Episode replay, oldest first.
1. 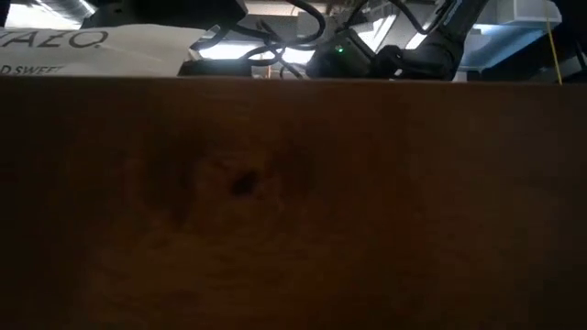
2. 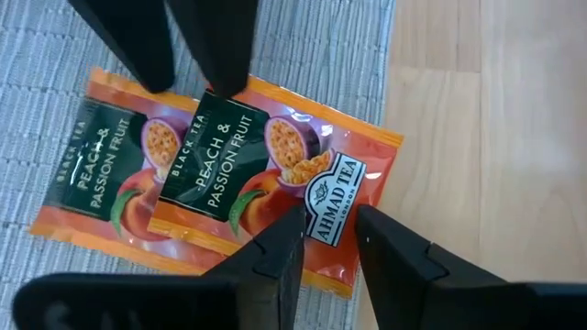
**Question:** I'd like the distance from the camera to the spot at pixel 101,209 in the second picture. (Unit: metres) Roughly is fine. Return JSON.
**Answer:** {"value_m": 0.11}

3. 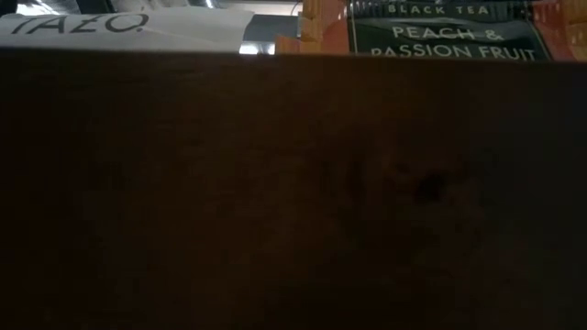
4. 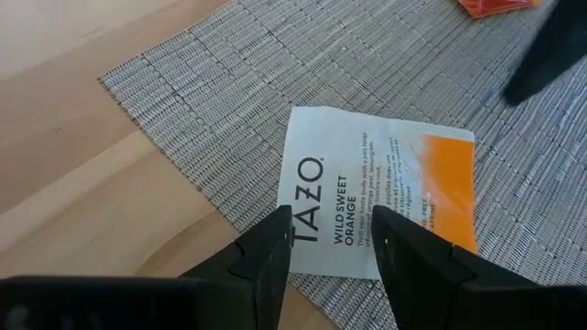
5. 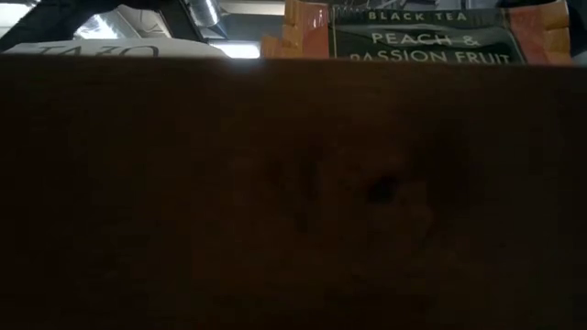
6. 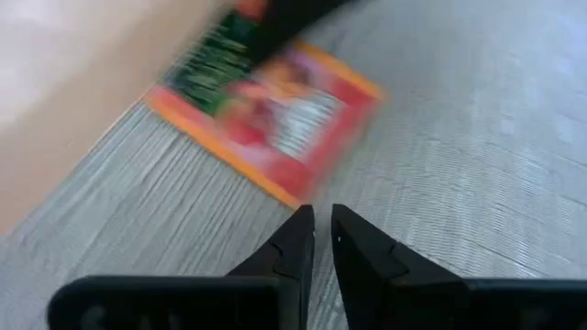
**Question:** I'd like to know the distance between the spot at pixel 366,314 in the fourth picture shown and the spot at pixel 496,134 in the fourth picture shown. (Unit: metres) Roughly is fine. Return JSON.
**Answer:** {"value_m": 0.12}

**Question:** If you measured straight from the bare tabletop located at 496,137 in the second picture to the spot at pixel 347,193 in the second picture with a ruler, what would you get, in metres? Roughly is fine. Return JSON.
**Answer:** {"value_m": 0.07}

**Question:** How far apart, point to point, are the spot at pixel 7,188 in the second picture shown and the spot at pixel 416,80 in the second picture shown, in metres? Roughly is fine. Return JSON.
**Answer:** {"value_m": 0.18}

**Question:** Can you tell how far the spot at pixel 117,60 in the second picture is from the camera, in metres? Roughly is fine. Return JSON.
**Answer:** {"value_m": 0.13}

